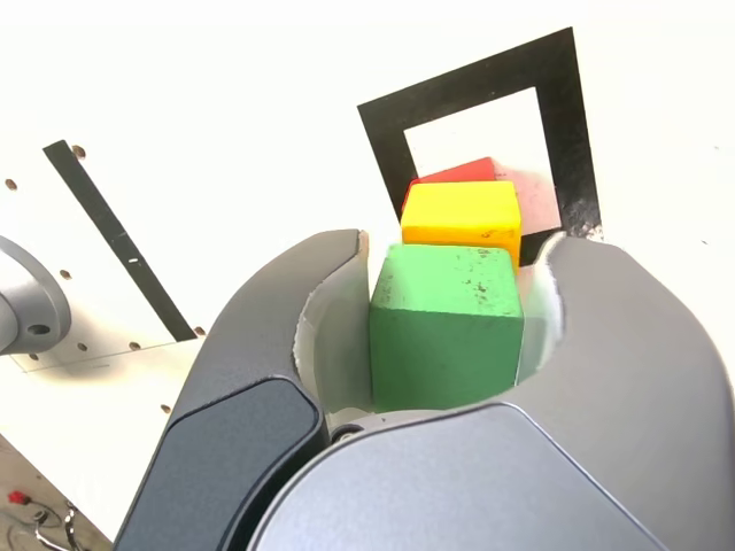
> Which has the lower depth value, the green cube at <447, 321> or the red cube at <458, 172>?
green cube
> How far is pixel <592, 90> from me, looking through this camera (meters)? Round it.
0.19
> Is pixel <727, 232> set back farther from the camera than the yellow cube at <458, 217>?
yes
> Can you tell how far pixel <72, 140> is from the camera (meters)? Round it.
0.26
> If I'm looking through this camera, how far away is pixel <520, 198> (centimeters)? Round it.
22
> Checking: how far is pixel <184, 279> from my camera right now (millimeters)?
294
